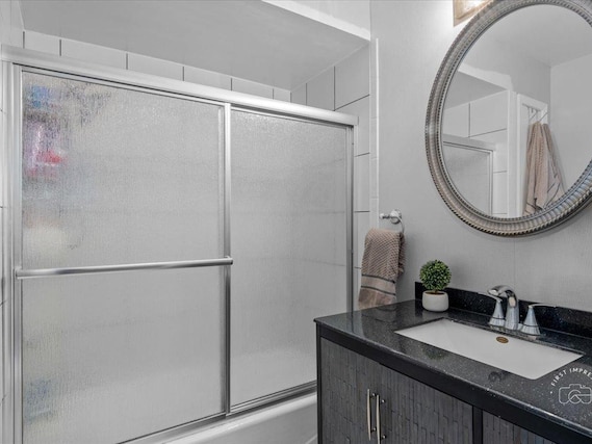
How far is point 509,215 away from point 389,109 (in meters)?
0.75

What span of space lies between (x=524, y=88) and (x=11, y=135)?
1615 mm

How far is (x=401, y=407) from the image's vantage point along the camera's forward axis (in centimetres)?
91

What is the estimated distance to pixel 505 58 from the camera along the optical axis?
1.21 metres

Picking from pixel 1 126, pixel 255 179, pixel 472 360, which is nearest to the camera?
pixel 472 360

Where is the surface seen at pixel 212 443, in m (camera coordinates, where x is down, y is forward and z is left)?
(0.88, 1.43, 0.33)

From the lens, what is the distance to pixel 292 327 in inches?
67.5

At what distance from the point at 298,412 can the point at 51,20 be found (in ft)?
6.62

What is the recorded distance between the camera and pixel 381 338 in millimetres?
1007

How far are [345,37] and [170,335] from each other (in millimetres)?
1531

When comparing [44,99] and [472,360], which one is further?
[44,99]

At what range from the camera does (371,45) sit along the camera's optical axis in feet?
5.68

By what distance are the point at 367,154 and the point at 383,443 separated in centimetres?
125

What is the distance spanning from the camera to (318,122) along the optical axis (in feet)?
5.85

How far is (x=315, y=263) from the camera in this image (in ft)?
5.84

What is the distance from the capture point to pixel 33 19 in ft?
5.06

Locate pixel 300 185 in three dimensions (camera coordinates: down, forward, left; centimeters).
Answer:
(-17, 173, -2)

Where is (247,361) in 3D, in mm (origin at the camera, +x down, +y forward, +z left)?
(610, 1583, 213)

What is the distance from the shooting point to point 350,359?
1068 mm

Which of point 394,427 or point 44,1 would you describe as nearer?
point 394,427

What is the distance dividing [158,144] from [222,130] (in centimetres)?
26

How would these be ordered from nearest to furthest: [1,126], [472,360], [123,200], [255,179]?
[472,360] < [1,126] < [123,200] < [255,179]

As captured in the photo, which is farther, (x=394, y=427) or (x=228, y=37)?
(x=228, y=37)
